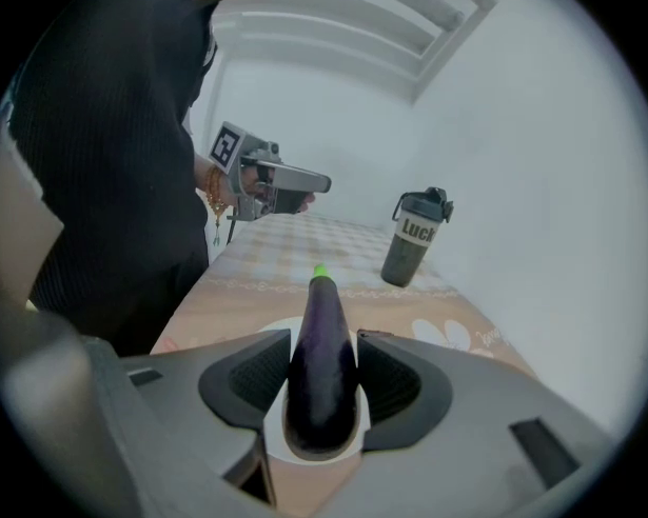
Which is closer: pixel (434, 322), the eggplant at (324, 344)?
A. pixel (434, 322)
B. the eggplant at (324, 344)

B.

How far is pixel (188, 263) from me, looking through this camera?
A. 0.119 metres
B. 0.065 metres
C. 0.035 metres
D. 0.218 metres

D.

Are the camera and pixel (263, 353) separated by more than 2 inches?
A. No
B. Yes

B.

